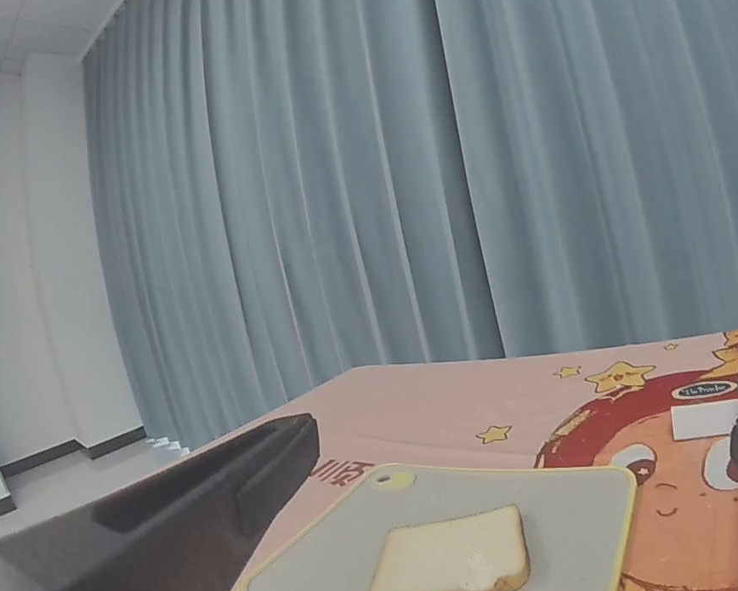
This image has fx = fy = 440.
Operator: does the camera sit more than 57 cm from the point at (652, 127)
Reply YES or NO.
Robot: YES.
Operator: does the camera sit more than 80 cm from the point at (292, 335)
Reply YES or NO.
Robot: YES.
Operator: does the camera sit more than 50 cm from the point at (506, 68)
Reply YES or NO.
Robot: YES.
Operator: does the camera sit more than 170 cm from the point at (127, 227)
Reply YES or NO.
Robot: YES.
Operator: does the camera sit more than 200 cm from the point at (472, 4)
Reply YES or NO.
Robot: NO.
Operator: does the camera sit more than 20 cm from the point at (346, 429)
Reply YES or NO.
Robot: YES.
